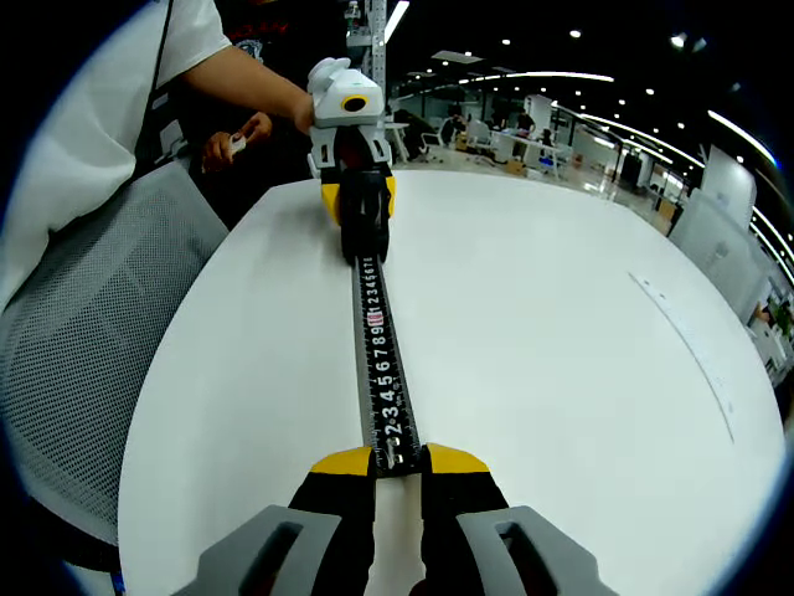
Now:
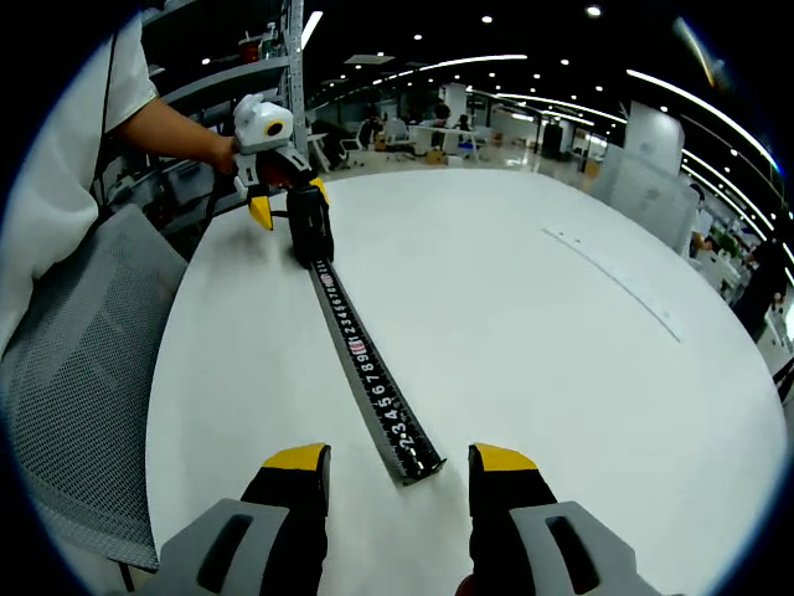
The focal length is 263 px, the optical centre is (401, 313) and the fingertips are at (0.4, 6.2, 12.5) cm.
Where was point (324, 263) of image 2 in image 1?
[372, 260]
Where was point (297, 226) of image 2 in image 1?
[345, 212]
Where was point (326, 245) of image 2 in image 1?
[381, 240]
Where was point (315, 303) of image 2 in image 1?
[348, 296]
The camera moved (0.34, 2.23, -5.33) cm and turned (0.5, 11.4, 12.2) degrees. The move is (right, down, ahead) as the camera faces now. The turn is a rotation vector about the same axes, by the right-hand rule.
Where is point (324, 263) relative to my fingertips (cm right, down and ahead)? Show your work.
In image 1: (372, 260)
Lens distortion: too large to triangulate
Depth by eye ≈ 28.6 cm
Right of the camera ≈ -8.7 cm
Down from the camera ≈ -5.7 cm
Offset = (right, down, depth) − fingertips = (-8.7, -5.7, 28.6) − (0.4, 6.2, 12.5) = (-9.1, -11.9, 16.1) cm
Between the fingers? no
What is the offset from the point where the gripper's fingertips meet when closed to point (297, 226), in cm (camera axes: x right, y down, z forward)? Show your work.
In image 1: (345, 212)
Lens distortion: too large to triangulate
Depth by eye ≈ 27.9 cm
Right of the camera ≈ -12.1 cm
Down from the camera ≈ -10.2 cm
Offset = (right, down, depth) − fingertips = (-12.1, -10.2, 27.9) − (0.4, 6.2, 12.5) = (-12.5, -16.4, 15.4) cm
Between the fingers? no
